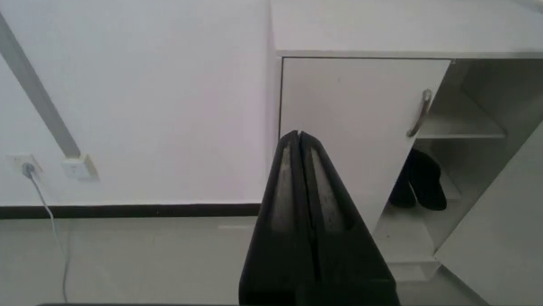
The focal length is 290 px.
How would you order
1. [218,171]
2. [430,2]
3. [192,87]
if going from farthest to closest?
1. [218,171]
2. [192,87]
3. [430,2]

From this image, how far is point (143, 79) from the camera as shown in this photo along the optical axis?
800 mm

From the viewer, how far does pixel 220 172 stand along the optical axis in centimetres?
104.8

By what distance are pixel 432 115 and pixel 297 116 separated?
0.404m

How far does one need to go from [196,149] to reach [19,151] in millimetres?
565

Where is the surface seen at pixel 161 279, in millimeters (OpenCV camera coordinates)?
(-388, 445, 1036)

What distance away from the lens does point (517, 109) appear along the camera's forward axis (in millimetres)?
660

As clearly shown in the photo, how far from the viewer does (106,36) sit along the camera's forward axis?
0.722 m

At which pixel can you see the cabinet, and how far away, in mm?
[402, 24], 527 mm

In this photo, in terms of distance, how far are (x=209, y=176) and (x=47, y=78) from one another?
0.544 metres

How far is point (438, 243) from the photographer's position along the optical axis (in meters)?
0.954

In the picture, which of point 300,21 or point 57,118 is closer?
point 300,21

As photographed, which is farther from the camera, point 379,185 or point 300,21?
point 379,185

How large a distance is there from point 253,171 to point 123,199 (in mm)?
515

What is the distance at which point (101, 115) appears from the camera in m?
0.872

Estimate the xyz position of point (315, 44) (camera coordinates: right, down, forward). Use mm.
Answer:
(67, -166, 450)

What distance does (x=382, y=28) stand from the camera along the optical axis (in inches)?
20.01

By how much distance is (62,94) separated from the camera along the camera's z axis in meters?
0.822
